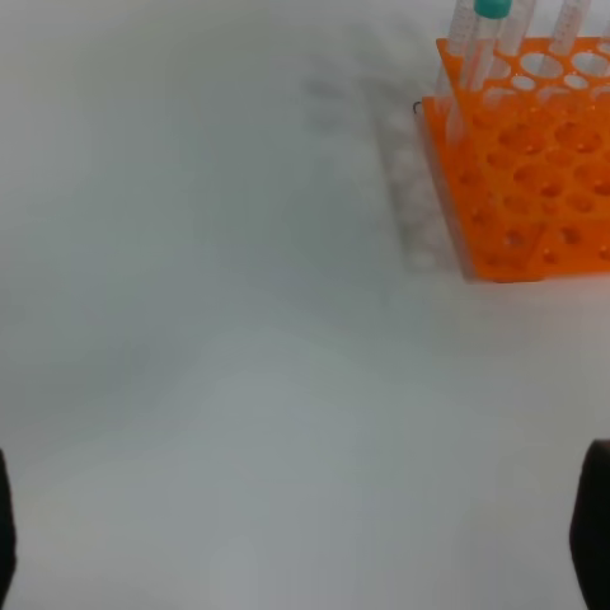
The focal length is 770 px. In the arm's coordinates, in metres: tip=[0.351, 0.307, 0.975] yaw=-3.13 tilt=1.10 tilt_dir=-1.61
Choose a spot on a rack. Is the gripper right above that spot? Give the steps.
Rack: at (555, 153)
Spot straight below the gripper: below the image
Error right in the image ≈ 0.152 m
Error up in the image ≈ 0.252 m
Image right, in the arm's axes = (cos(yaw), sin(yaw)) = (cos(-3.13), sin(-3.13)) = (-1.000, -0.012)
Image up, in the arm's axes = (-sin(yaw), cos(yaw)) = (0.012, -1.000)
Move = error right · image right + error up · image up = 0.152 · (-1.000, -0.012) + 0.252 · (0.012, -1.000) = (-0.149, -0.254) m
Goal = tip + move = (0.351, 0.307) + (-0.149, -0.254) = (0.202, 0.053) m
Length of the move = √((-0.149)² + (-0.254)²) = 0.294 m
Lined up (within 0.02 m)? 0.294 ≥ 0.02, so no
